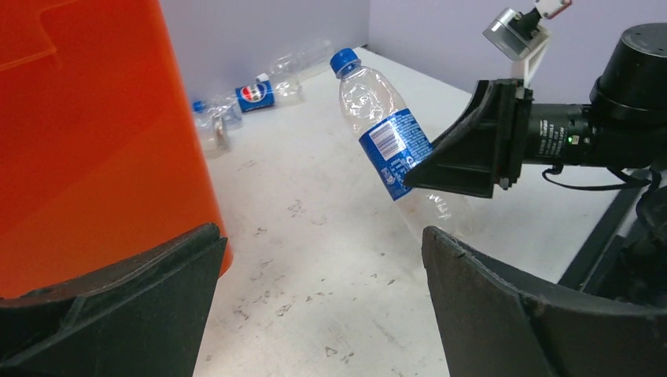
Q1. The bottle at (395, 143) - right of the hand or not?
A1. Yep.

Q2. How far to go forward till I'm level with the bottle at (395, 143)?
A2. 170 mm.

